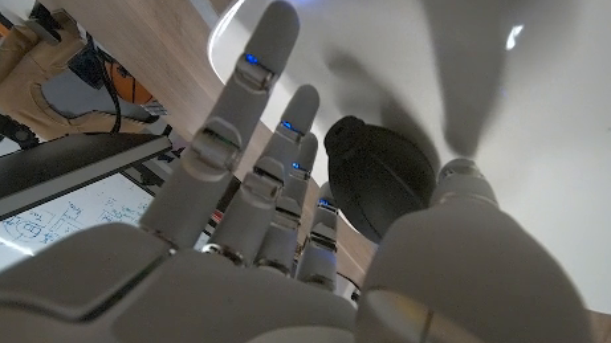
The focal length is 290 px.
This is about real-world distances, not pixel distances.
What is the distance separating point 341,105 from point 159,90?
12.15 inches

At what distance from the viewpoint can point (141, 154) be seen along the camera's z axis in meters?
0.526

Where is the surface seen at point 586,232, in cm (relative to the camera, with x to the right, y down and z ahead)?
(11.8, 2.4, 11.4)

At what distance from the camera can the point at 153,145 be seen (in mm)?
538

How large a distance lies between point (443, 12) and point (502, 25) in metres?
0.017

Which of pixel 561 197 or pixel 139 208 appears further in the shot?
pixel 139 208

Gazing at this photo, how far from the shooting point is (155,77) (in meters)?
0.354

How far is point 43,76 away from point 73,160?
1175 millimetres

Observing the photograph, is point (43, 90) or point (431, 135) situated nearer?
point (431, 135)

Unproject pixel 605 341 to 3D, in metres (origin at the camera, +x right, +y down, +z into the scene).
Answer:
(0.240, 0.125, 0.210)

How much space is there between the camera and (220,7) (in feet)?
0.601

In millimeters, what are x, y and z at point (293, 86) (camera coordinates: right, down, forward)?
(-6, -41, 162)

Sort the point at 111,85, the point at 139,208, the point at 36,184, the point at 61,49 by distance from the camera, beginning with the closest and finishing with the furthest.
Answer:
the point at 36,184 < the point at 111,85 < the point at 61,49 < the point at 139,208

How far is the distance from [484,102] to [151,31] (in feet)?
0.860

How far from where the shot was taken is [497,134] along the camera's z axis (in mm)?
109

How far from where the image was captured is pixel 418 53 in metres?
0.104

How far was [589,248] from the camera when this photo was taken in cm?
11.9

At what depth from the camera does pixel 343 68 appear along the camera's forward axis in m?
0.131

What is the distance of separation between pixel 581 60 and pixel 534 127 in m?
0.027

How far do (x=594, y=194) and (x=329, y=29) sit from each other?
0.114m

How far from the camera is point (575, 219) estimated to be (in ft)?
0.371

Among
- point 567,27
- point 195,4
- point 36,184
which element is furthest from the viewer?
point 36,184
